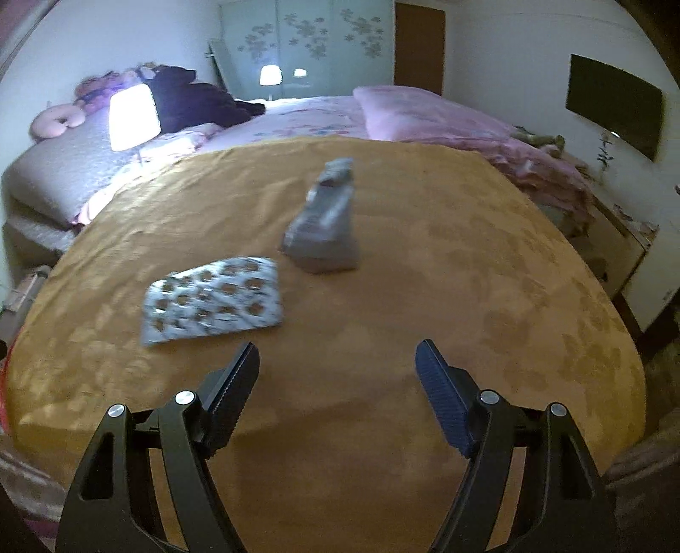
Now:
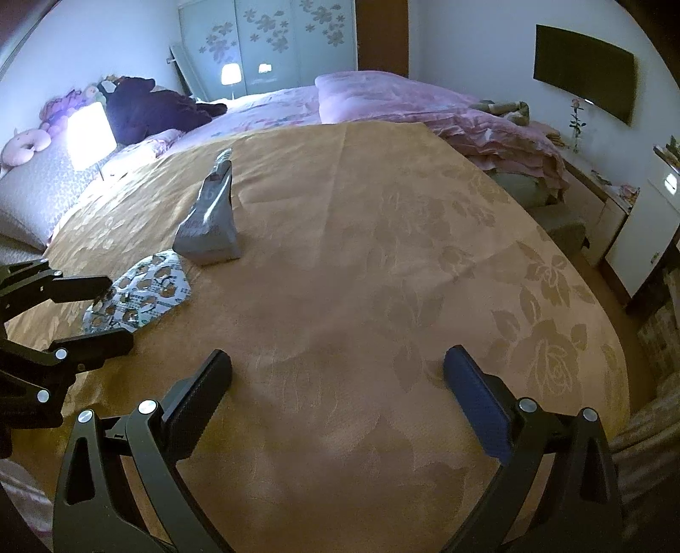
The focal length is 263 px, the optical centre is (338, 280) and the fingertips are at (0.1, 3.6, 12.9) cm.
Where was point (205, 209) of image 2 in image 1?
[320, 214]
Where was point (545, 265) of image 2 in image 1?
[592, 299]
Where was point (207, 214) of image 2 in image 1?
[326, 220]
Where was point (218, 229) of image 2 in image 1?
[343, 238]
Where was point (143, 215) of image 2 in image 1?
[218, 208]
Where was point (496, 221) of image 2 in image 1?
[556, 258]
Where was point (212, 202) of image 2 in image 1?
[329, 208]
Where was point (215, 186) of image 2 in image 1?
[329, 192]
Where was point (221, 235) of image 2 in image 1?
[346, 244]
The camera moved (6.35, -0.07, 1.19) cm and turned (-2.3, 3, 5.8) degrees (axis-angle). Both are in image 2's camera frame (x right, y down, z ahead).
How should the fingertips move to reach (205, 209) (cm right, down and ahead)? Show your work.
Same point in image 1: (320, 214)
Lens distortion: too large to triangulate
Depth: about 14.6 cm
Right of the camera: about -8.4 cm
Down from the camera: about -4.5 cm
From the fingertips = (right, down, depth) - fingertips = (-8.4, -4.5, 14.6) - (0.1, 3.6, 12.9) = (-8.5, -8.1, 1.7) cm
Between the fingers? no
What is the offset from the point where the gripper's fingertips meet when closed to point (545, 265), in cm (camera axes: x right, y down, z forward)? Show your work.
Same point in image 1: (592, 299)
Lens distortion: too large to triangulate
Depth: about 14.5 cm
Right of the camera: about 14.9 cm
Down from the camera: about -1.0 cm
From the fingertips = (right, down, depth) - fingertips = (14.9, -1.0, 14.5) - (0.1, 3.6, 12.9) = (14.8, -4.6, 1.6) cm
Between the fingers? no
